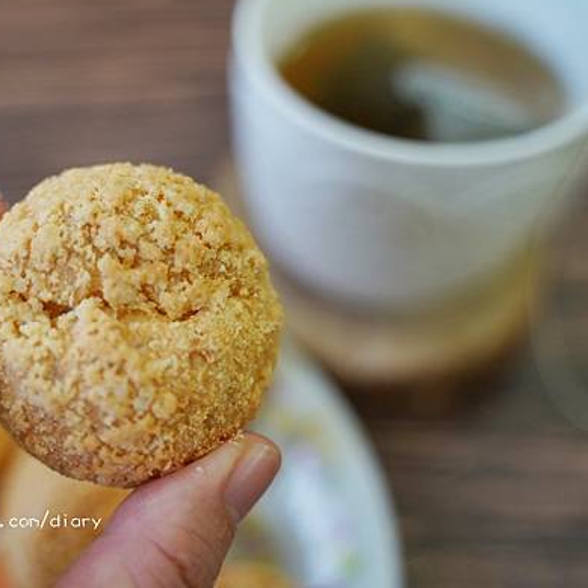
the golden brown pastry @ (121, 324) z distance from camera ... 0.21 meters
